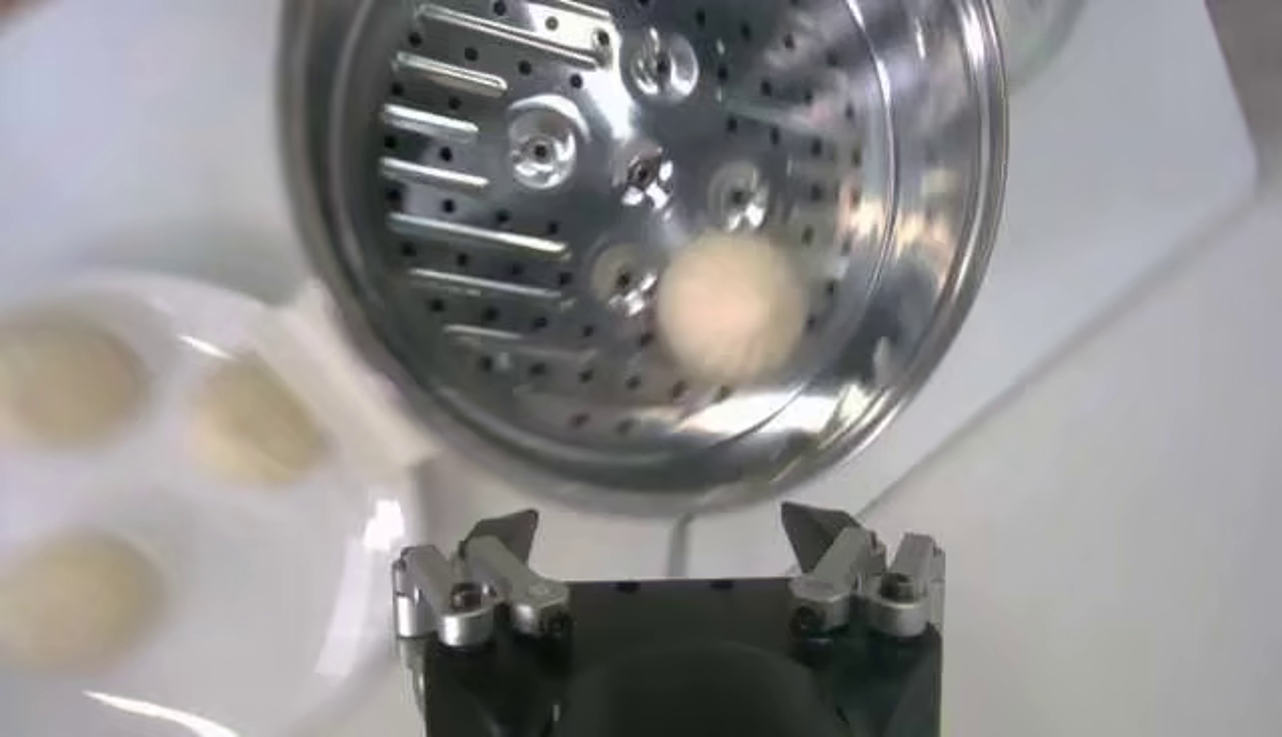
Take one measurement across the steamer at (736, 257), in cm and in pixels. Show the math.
Real span ≈ 27.8 cm
Edges: (313, 257), (988, 257)
Apparent span = 988 - 313 = 675 px
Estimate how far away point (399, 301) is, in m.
0.304
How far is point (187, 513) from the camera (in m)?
0.425
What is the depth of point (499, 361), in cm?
32.0
